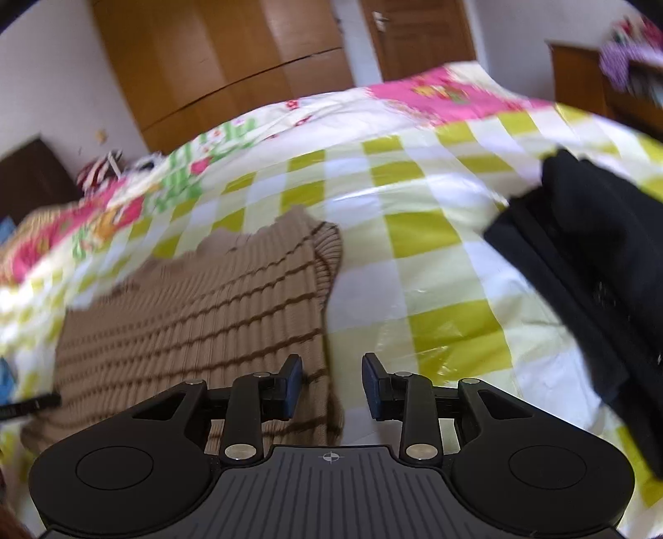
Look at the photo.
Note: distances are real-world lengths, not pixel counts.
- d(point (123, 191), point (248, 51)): 145.8 centimeters.
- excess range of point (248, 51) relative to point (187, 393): 148.5 centimeters.
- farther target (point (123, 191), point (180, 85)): Point (180, 85).
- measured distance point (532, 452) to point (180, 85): 244.4 centimeters.
